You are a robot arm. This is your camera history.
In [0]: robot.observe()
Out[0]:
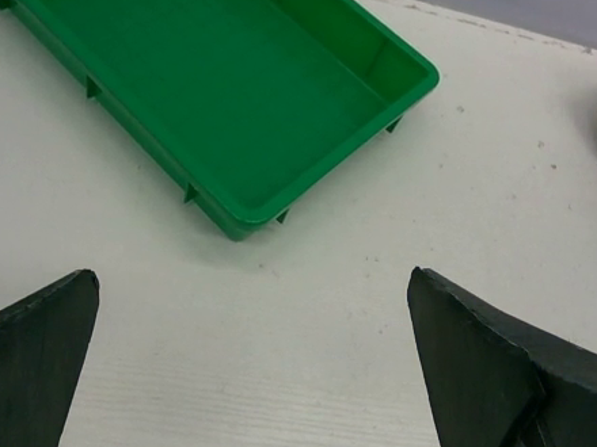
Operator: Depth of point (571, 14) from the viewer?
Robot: It's roughly 65.1cm from the lens.
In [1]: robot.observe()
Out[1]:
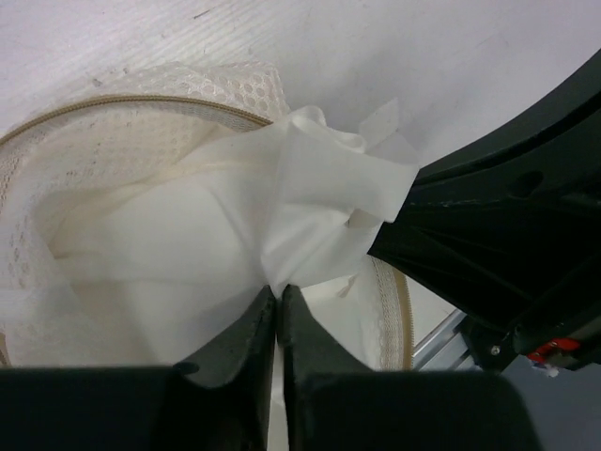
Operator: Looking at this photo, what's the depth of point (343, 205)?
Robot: About 13.0cm from the camera.
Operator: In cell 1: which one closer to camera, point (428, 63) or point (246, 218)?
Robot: Point (246, 218) sits closer.
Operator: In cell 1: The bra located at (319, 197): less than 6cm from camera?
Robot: No.
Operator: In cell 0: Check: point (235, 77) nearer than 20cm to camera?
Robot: No.
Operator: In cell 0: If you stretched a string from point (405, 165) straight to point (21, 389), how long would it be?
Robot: They're about 41.9cm apart.
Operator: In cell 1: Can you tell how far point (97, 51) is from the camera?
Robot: It's about 17.2cm away.
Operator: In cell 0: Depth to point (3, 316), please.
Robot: Looks like 10.6cm.
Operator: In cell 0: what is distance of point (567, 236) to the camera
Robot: 49.1cm, roughly.
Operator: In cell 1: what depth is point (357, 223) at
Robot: Somewhere near 14.4cm.
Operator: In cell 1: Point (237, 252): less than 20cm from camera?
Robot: Yes.
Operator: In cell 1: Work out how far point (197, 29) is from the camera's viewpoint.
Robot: 18.7cm from the camera.
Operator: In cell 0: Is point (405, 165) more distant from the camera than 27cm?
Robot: Yes.
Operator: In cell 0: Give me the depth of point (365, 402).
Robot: About 37.3cm.
